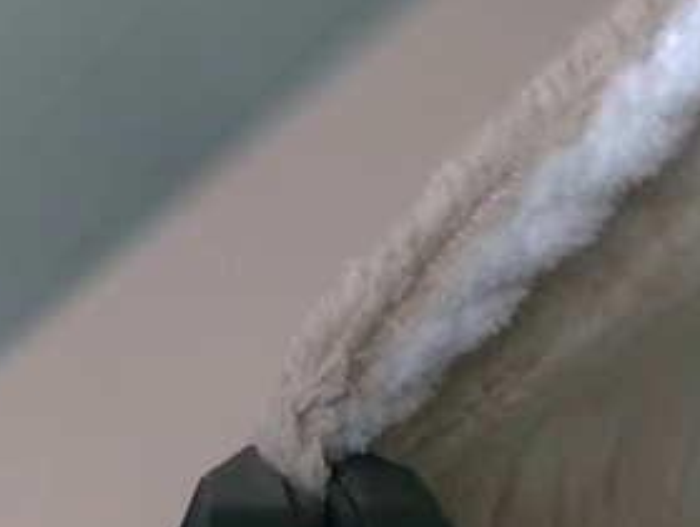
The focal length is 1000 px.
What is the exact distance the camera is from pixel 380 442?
0.086m

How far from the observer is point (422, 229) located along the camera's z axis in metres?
0.085

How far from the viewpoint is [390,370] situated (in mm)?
85

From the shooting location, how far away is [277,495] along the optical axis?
0.257ft

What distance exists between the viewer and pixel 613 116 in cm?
8.1

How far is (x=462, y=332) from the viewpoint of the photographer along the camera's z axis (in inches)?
3.37

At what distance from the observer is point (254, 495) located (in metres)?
0.078

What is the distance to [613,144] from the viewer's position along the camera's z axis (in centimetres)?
8.2
